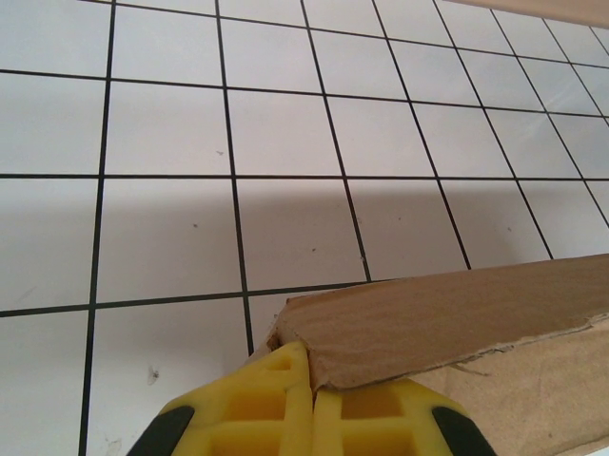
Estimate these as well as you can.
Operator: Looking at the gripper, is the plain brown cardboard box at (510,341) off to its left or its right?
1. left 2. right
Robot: 2
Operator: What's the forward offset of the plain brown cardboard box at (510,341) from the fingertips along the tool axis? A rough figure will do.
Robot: 6 millimeters
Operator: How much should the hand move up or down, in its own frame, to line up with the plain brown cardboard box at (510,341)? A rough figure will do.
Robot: up by 3 millimeters
